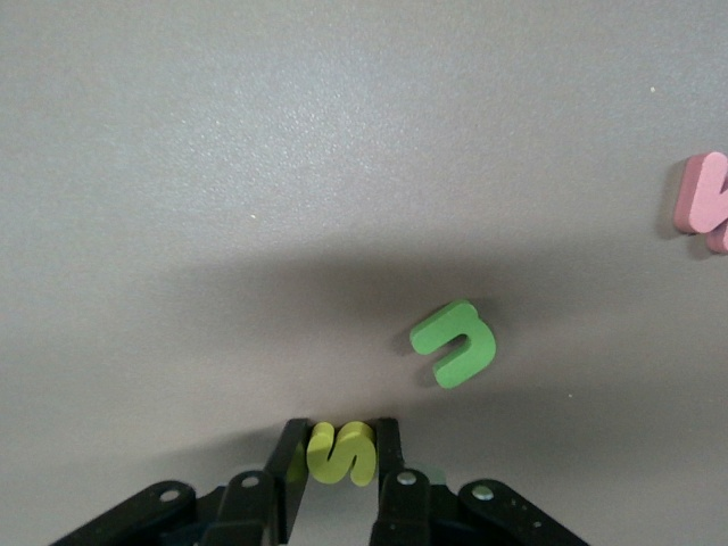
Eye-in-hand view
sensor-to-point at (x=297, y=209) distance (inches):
5.7
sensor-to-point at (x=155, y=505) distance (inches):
4.1
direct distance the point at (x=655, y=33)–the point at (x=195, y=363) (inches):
7.3
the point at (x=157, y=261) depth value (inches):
5.8
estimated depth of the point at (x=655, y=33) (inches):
5.5
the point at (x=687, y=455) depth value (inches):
6.4
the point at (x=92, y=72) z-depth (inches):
5.4
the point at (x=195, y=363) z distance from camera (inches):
6.0
